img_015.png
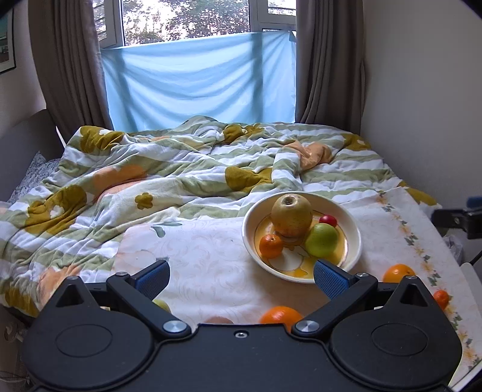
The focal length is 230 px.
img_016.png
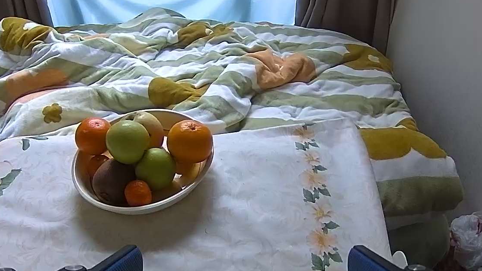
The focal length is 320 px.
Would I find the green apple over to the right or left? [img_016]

left

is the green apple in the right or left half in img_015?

right

